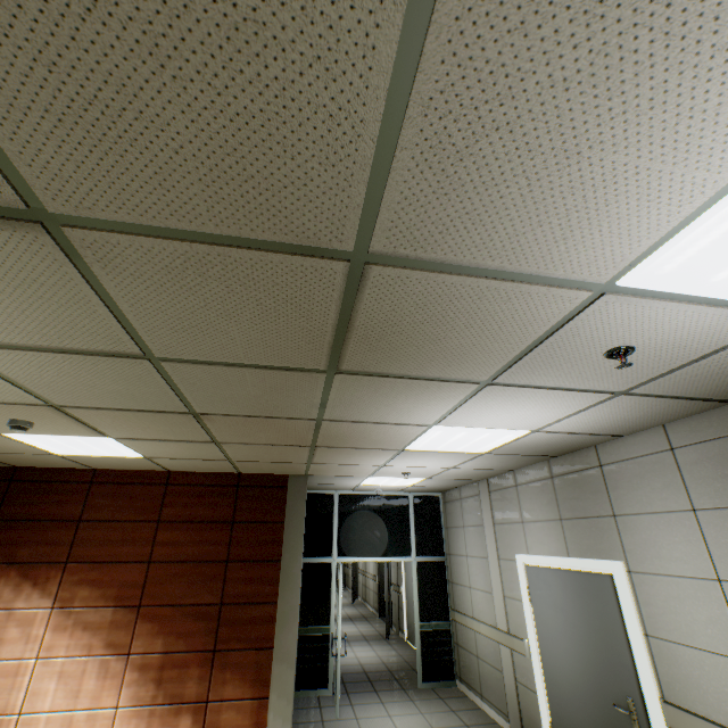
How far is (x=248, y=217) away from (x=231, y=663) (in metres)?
5.64

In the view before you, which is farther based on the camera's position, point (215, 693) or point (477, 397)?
point (215, 693)

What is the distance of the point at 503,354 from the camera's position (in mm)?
1982

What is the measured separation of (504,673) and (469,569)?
1.50m

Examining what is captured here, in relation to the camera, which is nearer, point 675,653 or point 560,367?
point 560,367

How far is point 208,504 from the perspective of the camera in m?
5.32

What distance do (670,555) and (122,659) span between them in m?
6.05

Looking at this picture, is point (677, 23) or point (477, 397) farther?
point (477, 397)

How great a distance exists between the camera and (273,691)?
455 centimetres

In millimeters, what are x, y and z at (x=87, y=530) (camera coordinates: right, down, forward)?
(-3748, 2255, 4926)

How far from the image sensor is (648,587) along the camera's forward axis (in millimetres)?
3240

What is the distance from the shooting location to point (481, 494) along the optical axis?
6.20m

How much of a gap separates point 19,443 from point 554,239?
5154 mm

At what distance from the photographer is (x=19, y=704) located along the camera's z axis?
4129mm

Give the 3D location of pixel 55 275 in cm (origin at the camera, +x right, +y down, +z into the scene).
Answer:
(-118, -34, 139)

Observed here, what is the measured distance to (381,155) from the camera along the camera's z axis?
968 mm

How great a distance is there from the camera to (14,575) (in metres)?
4.60

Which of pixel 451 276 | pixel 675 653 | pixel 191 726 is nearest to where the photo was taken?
pixel 451 276

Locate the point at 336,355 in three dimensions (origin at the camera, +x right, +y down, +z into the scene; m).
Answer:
(-0.16, -0.05, 2.03)

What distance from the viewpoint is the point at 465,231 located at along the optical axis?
1190mm

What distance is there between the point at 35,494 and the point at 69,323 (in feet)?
16.3

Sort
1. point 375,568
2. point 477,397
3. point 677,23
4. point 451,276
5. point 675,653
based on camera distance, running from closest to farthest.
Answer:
point 677,23 < point 451,276 < point 477,397 < point 675,653 < point 375,568

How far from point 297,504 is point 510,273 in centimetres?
505
